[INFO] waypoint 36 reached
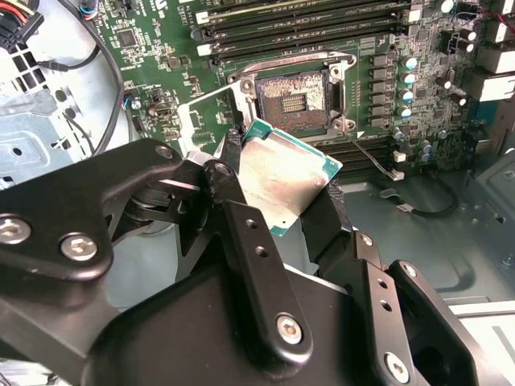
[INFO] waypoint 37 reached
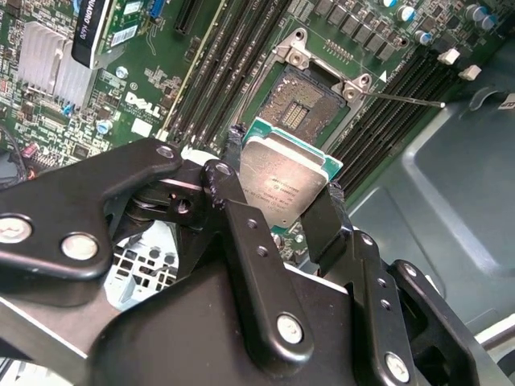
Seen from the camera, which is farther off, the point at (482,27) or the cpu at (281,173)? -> point at (482,27)
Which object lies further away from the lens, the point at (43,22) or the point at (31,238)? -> point at (43,22)
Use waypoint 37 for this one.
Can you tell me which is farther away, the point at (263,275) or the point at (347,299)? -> point at (347,299)
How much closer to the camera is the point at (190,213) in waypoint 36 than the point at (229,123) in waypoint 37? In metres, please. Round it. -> 0.13
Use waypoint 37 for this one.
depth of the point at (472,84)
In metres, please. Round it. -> 0.22
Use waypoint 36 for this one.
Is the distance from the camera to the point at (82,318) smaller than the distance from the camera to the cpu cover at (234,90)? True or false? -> True
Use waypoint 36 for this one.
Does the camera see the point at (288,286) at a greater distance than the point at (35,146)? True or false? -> False
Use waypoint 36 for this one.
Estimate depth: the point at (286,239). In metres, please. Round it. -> 0.27
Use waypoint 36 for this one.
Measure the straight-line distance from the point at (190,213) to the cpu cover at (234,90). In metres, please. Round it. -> 0.16
